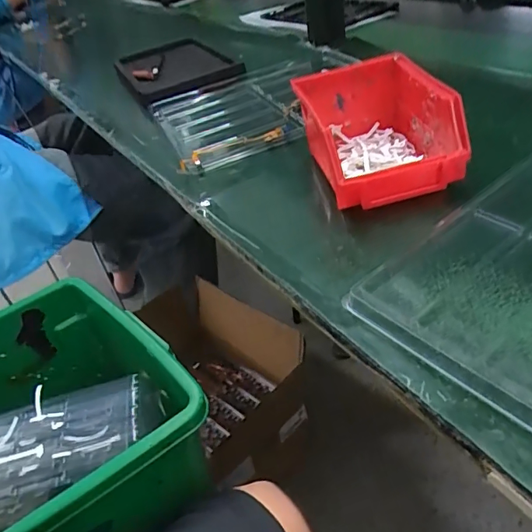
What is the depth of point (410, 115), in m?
0.38
